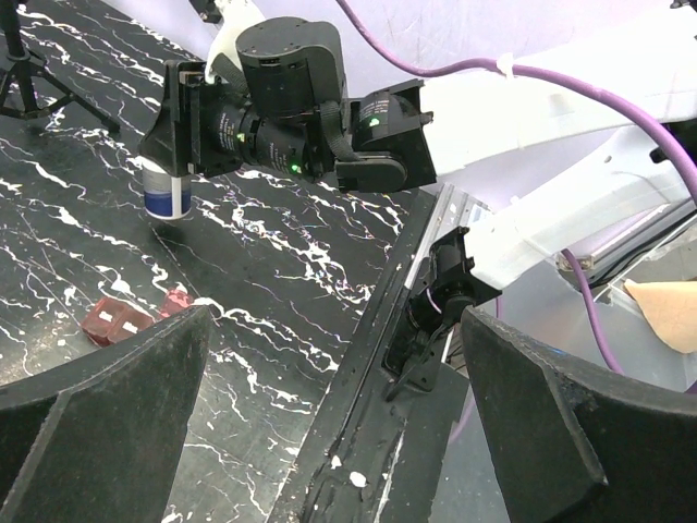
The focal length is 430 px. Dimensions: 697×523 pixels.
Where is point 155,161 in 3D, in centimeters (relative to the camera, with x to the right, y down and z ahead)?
(-18.6, -10.3, 42.5)

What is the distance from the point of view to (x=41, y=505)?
0.07 meters

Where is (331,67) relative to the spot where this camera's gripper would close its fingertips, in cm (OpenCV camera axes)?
(-0.4, -15.2, 13.8)

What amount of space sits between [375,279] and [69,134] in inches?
17.58

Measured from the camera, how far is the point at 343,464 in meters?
0.45

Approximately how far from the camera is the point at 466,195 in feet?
2.52

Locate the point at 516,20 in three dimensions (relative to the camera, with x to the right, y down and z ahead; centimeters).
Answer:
(22.7, -31.5, 54.3)

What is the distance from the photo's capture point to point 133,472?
96 mm

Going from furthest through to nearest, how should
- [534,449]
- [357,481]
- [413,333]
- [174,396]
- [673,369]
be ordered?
[673,369] > [413,333] > [357,481] > [174,396] > [534,449]

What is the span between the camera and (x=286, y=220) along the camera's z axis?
0.60 m

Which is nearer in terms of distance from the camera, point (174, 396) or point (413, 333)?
point (174, 396)

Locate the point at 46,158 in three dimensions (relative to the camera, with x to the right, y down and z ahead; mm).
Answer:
(-362, -131, 519)

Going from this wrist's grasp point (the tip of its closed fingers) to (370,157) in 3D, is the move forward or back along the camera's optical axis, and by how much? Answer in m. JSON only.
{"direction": "forward", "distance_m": 0.173}

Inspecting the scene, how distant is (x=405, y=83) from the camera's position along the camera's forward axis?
0.34 metres

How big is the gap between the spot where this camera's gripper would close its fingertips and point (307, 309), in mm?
384

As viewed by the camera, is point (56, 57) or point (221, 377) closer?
point (221, 377)

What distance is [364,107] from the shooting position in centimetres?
34.6

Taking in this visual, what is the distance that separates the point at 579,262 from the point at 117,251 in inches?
28.50

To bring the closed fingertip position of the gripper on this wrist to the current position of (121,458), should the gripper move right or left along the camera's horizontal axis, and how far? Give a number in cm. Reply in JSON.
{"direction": "left", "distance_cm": 4.6}

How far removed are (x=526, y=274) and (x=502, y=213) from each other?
1.039 feet

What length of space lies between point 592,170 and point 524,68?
12.4 centimetres

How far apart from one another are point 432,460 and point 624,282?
56.6 cm

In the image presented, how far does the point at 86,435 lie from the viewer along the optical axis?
7.9 cm

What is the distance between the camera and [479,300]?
1.547ft

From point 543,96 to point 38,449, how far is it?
1.073 feet

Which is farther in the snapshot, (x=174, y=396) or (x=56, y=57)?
(x=56, y=57)

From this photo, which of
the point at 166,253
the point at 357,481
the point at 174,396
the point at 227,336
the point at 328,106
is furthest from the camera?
the point at 166,253
